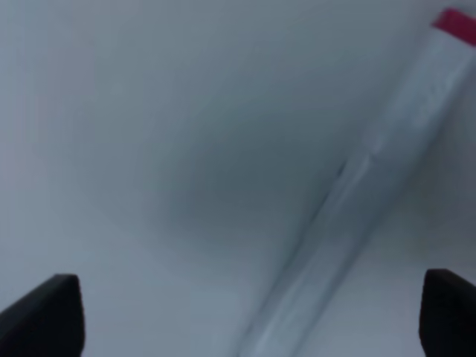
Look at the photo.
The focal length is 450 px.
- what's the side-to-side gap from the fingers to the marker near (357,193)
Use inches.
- Right by 1.2 in
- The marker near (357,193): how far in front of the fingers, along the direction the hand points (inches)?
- 0.9 in
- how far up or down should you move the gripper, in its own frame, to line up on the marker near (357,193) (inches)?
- Up by 0.8 in
